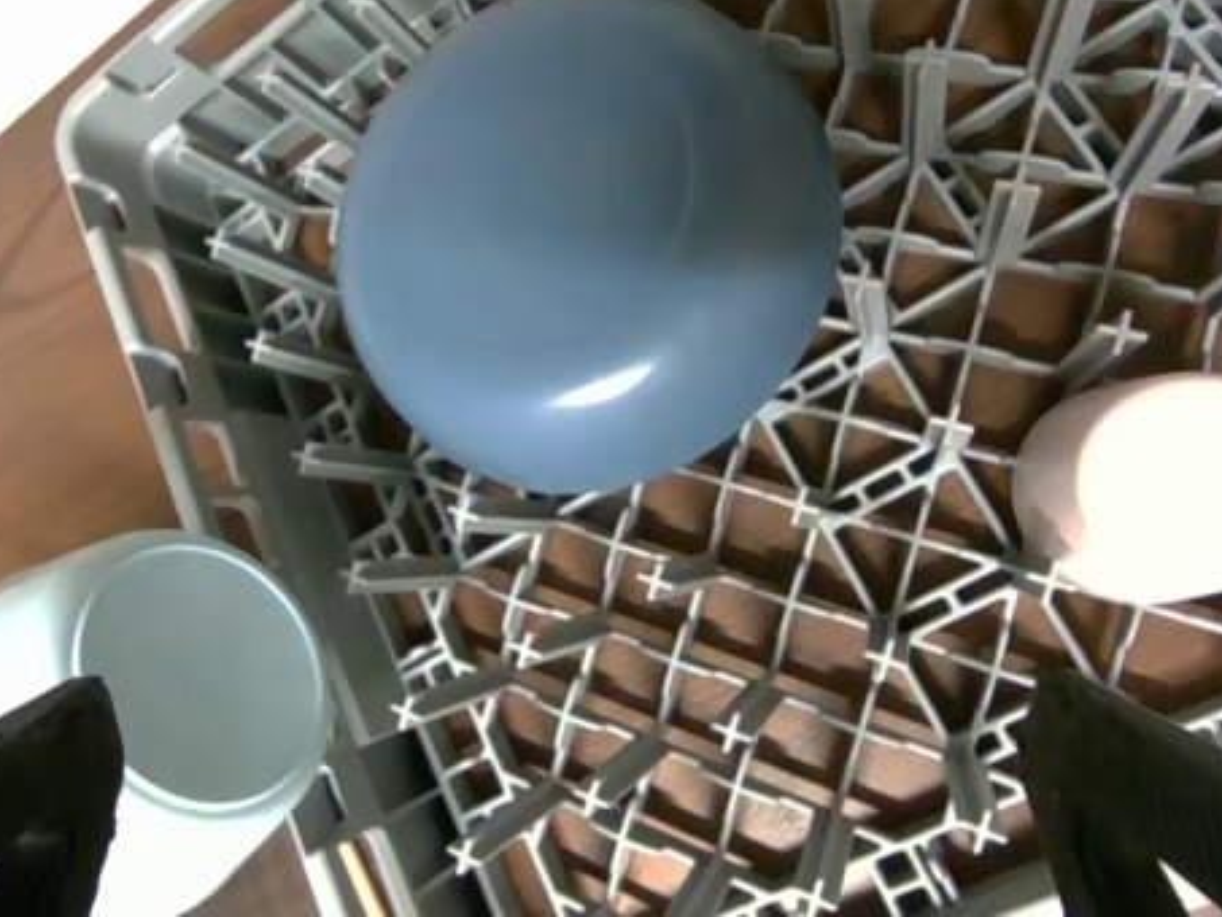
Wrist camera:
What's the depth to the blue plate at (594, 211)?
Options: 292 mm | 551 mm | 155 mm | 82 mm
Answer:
292 mm
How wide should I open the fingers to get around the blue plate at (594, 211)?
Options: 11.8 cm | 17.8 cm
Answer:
17.8 cm
